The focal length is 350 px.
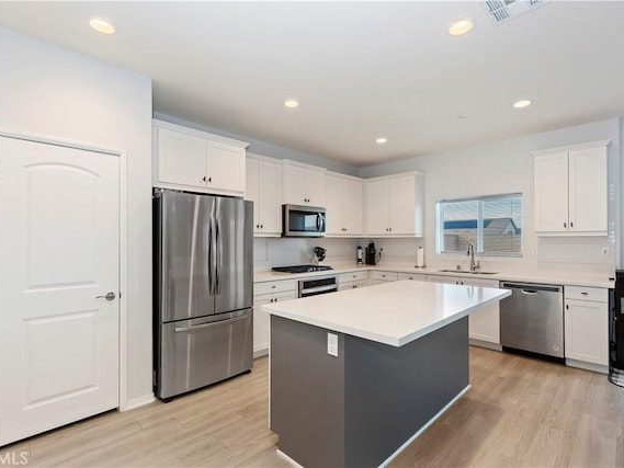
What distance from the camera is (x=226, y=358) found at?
10.6 feet

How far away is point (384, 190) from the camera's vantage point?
554 centimetres

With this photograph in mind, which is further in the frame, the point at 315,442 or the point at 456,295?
the point at 456,295

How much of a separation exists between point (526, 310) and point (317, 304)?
2870mm

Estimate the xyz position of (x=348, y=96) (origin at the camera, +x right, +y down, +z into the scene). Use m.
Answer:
(0.33, -1.26, 3.20)

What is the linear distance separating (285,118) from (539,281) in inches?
129

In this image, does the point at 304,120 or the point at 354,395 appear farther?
the point at 304,120

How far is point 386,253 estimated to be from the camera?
19.3 ft

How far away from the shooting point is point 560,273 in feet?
13.6

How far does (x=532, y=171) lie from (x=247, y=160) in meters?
3.51

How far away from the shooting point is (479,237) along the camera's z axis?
4867 millimetres

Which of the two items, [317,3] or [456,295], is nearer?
[317,3]

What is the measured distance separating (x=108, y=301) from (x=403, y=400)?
89.0 inches

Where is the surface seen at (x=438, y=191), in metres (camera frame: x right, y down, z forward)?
(1.88, -0.64, 5.21)

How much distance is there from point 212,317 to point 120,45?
2.23 meters

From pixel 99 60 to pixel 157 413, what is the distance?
8.93ft

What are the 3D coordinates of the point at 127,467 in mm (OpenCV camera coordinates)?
(-1105, 1401, 2075)

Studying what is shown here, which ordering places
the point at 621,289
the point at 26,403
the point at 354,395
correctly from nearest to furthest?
the point at 354,395 → the point at 26,403 → the point at 621,289

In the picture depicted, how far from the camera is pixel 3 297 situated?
2.23 metres

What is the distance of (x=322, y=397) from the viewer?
6.36 feet

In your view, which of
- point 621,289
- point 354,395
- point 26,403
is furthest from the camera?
point 621,289

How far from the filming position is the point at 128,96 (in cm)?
276

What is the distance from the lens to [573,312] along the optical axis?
11.9ft
